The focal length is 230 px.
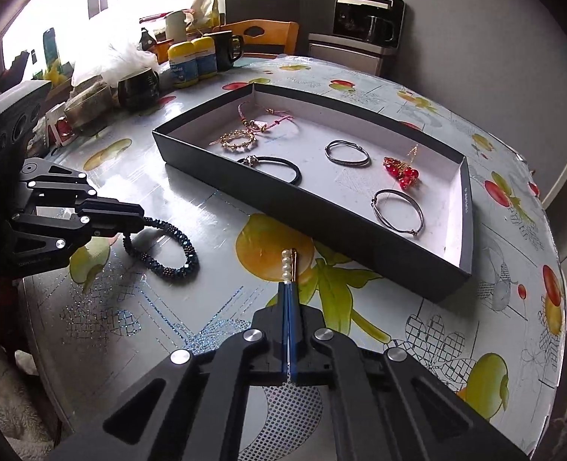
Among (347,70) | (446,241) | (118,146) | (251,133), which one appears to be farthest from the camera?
(347,70)

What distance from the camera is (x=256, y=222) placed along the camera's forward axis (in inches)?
6.81

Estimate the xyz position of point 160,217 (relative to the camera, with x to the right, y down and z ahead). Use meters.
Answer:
(-0.105, -0.011, 0.176)

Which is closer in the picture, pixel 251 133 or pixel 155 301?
pixel 155 301

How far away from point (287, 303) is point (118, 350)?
0.12 m

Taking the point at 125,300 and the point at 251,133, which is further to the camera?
the point at 251,133

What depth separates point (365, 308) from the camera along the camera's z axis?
0.433 ft

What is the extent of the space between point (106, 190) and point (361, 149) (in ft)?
0.95

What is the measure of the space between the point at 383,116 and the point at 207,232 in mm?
218

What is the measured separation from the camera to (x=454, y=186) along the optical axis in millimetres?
200

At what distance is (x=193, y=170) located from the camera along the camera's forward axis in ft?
0.64

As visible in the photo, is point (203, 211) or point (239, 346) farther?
point (203, 211)

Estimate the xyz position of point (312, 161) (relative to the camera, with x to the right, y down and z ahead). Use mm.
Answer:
(28, -68, 217)

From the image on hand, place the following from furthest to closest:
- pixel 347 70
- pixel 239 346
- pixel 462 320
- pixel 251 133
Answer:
pixel 347 70 → pixel 251 133 → pixel 462 320 → pixel 239 346

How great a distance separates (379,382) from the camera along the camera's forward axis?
6.3 centimetres

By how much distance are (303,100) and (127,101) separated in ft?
1.12

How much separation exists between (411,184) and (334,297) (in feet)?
0.48

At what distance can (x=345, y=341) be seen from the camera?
0.08 metres

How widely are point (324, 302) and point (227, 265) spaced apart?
2.69 inches

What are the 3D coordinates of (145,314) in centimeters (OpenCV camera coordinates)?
(-9.1, 5.5, 12.5)

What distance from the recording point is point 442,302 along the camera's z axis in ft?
0.43

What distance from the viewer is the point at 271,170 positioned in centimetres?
20.8

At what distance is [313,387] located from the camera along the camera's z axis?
0.10m
